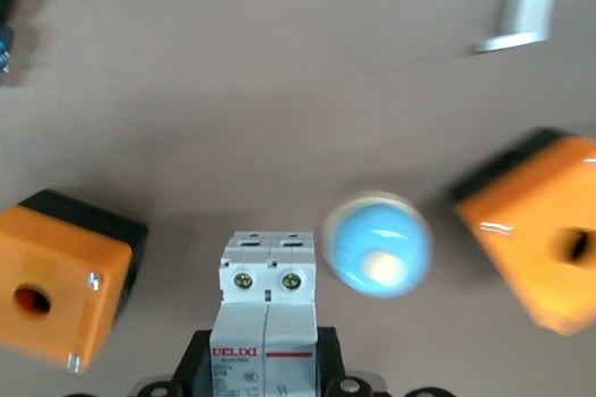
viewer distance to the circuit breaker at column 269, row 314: 16 cm
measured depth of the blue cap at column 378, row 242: 25 cm
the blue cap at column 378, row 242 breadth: 7 cm
